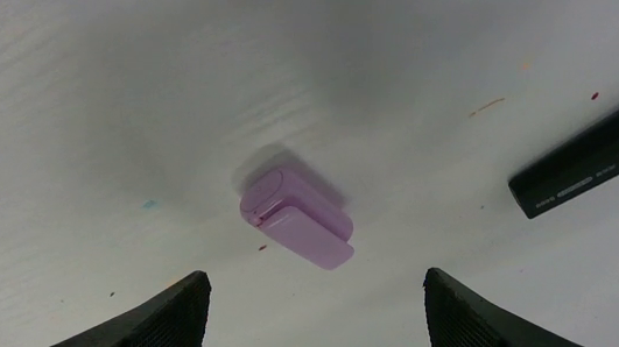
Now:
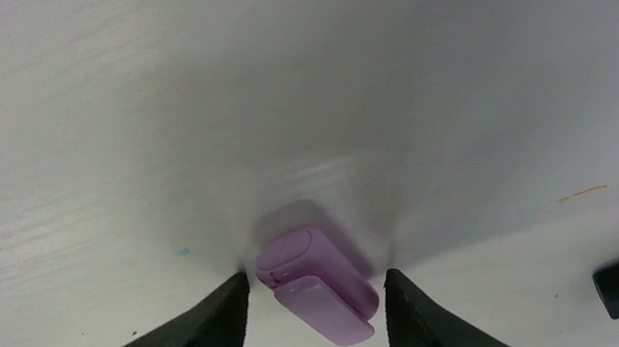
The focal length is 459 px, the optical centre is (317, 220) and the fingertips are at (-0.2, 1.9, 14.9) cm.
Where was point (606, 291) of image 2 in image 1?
[521, 194]
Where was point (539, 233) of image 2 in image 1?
[458, 149]
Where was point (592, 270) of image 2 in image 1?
[507, 178]
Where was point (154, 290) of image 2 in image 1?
[129, 247]
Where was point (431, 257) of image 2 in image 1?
[382, 183]
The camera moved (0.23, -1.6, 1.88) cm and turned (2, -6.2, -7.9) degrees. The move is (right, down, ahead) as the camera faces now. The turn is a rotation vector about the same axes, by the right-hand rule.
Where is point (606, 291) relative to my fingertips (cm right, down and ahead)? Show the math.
In image 1: (521, 194)
Lens distortion: small
Corrected for the turn = (521, 194) rotated by (-2, 6.2, 7.9) degrees = (584, 242)
Shift in y = 242 - 291 = -49 px
Pixels from centre = 242 - 220 = 22 px
Depth = (focal length * move down - pixels from centre * move ahead) / shift = (459 * (-1.6) - 22 * 1.88) / (-49) = (-734.4 - 41.36) / (-49) = -775.76 / (-49) = 15.8 cm
Right of the camera ~ 10.1 cm
Down from the camera ~ 2.5 cm
From the fingertips = (right, down, depth) - fingertips = (10.1, 2.5, 15.8) - (-0.2, 1.9, 14.9) = (10.3, 0.6, 0.9) cm
Between the fingers? no
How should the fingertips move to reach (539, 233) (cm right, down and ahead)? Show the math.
In image 1: (458, 149)
Lens distortion: small
Corrected for the turn = (458, 149) rotated by (-2, 6.2, 7.9) degrees = (521, 187)
Shift in y = 187 - 233 = -46 px
Pixels from centre = 187 - 220 = -33 px
Depth = (focal length * move down - pixels from centre * move ahead) / shift = (459 * (-1.6) - (-33) * 1.88) / (-46) = (-734.4 - (-62.04)) / (-46) = -672.36 / (-46) = 14.6 cm
Right of the camera = (x - centre x) * depth / focal length = (539 - 317) * 14.6 / 459 = 7.1 cm
Down from the camera = (y - centre y) * depth / focal length = (233 - 220) * 14.6 / 459 = 0.4 cm
From the fingertips = (right, down, depth) - fingertips = (7.1, 0.4, 14.6) - (-0.2, 1.9, 14.9) = (7.3, -1.5, -0.3) cm
Between the fingers? no
